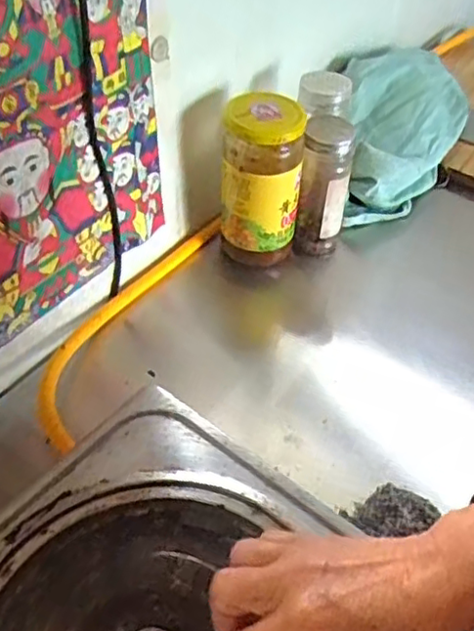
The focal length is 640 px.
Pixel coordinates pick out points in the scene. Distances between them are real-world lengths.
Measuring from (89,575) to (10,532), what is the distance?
0.058 metres

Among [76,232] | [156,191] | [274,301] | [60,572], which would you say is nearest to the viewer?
[60,572]

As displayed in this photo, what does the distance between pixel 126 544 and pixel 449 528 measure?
20.7 centimetres

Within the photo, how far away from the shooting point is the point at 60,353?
60.8 centimetres

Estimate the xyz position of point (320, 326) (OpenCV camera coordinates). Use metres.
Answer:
(0.113, 0.016, 0.867)

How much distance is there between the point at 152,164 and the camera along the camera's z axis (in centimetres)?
65.7

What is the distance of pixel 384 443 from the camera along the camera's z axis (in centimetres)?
157.7

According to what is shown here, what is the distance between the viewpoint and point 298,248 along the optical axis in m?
0.772

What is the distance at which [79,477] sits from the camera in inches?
17.07

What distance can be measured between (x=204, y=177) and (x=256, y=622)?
0.521 meters

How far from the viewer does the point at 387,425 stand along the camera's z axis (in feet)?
5.101

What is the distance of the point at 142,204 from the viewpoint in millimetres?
670

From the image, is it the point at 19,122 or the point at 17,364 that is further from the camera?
the point at 17,364

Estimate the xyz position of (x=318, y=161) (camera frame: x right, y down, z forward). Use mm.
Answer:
(86, -163, 684)

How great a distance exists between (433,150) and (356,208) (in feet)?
0.460

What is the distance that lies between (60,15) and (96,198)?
166 millimetres

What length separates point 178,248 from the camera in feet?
2.470

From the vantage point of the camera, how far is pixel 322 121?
685 mm

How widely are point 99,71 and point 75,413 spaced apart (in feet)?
1.146

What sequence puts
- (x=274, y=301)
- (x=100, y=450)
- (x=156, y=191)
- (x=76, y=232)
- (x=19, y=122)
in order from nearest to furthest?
1. (x=100, y=450)
2. (x=19, y=122)
3. (x=76, y=232)
4. (x=156, y=191)
5. (x=274, y=301)

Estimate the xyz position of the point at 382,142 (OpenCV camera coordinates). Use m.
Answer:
(0.193, -0.229, 0.849)

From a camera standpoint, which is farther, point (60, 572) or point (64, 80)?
point (64, 80)

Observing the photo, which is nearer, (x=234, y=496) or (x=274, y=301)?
(x=234, y=496)
